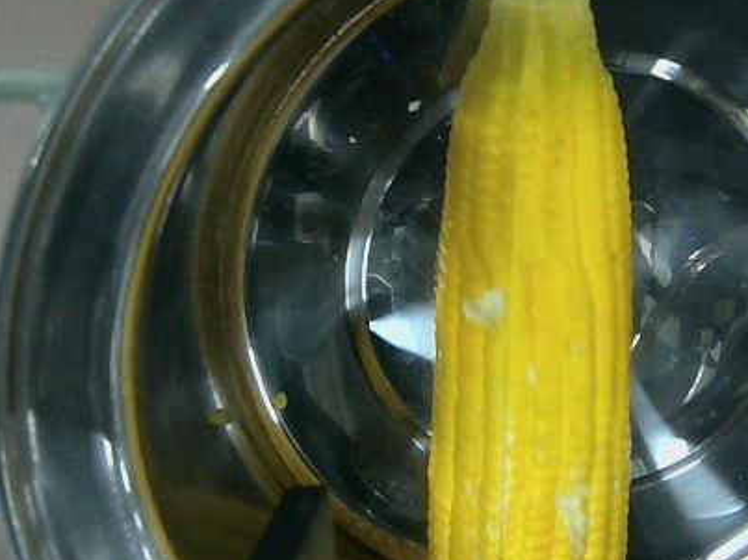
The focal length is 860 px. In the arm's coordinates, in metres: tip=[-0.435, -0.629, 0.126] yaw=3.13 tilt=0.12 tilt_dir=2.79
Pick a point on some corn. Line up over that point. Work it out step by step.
Corn: at (535, 243)
Where the gripper would land: (537, 428)
Gap right in the image ≈ 0.001 m
Gap up in the image ≈ 0.042 m
Image right, in the arm's axes = (cos(yaw), sin(yaw)) = (cos(3.13), sin(3.13)) = (-1.000, 0.012)
Image up, in the arm's axes = (-sin(yaw), cos(yaw)) = (-0.012, -1.000)
Move = gap right * image right + gap up * image up = 0.001 * (-1.000, 0.012) + 0.042 * (-0.012, -1.000) = (-0.002, -0.042) m
Target = tip + move = (-0.435, -0.629) + (-0.002, -0.042) = (-0.437, -0.671) m
Length of the move = sqrt((-0.002)^2 + (-0.042)^2) = 0.042 m
Lined up before moving (within 0.02 m)? 0.042 >= 0.02, so no
